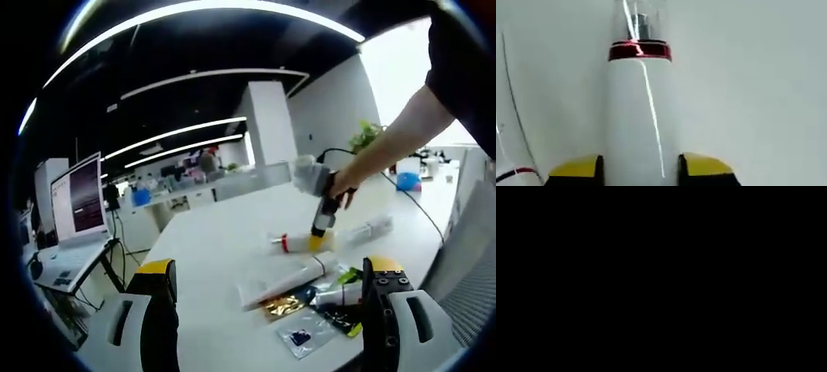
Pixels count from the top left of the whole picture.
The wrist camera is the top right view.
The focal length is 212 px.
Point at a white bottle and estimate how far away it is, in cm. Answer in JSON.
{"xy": [640, 105], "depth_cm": 10.2}
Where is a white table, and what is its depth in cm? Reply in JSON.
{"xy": [807, 23], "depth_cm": 16.0}
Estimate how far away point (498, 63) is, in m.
0.157
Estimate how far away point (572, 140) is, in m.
0.134
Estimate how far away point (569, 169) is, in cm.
8.5
